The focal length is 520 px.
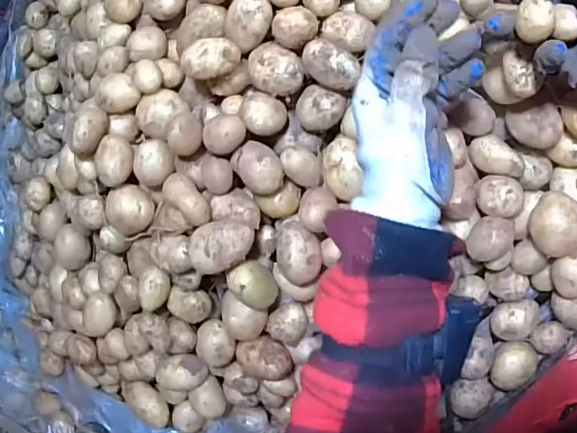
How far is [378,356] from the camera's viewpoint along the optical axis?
35.2 cm

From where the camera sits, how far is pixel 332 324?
0.351 m

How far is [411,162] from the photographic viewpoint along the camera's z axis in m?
0.318

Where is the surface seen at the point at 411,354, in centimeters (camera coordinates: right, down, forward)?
(8.4, 9.9, 35.5)

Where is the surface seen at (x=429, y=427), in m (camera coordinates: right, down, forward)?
(0.097, 0.164, 0.365)

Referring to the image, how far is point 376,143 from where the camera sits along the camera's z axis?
0.332 metres

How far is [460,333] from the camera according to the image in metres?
0.386

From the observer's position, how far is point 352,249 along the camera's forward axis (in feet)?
1.084

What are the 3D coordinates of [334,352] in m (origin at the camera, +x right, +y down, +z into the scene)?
(0.030, 0.099, 0.373)

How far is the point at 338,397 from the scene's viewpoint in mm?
346

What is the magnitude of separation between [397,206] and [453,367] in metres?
0.163

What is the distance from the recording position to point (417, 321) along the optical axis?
34.3 centimetres

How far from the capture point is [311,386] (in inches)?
14.68
